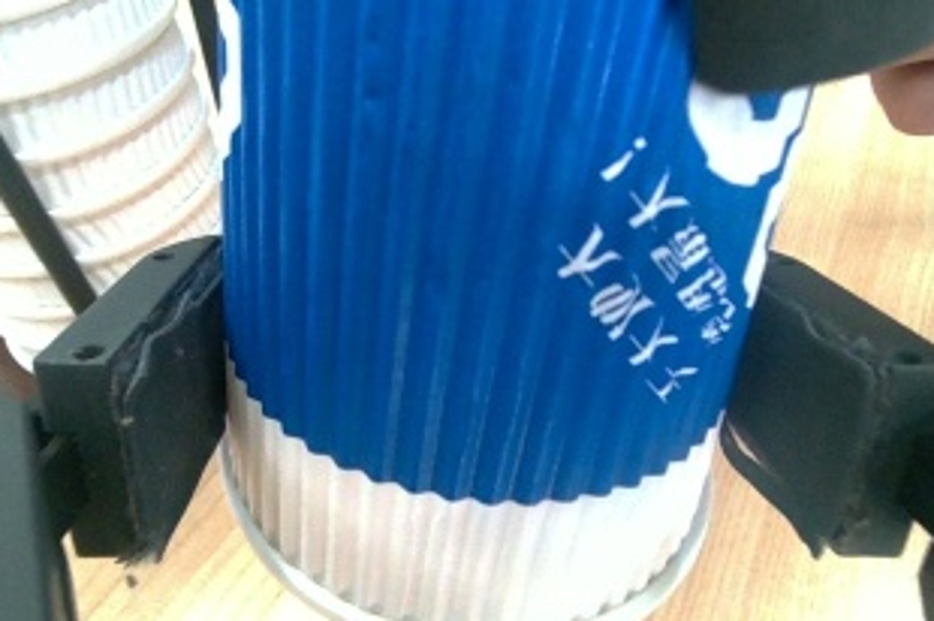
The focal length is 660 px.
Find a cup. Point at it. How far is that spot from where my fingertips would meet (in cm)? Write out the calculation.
Where the fingertips would meet: pixel (483, 301), depth ≈ 11.2 cm
Cup: pixel (501, 191), depth ≈ 5.9 cm
Forward = object depth - fingertip depth = 5.9 - 11.2 = -5.3 cm
Right of the fingertips ≈ -0.3 cm
Down from the fingertips ≈ -1.1 cm
Total distance = √(forward² + right² + down²) = √((-5.3)² + (-0.3)² + (-1.1)²) = 5.4 cm
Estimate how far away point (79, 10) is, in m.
0.128
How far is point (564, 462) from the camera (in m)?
0.071
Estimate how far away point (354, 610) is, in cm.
8.2
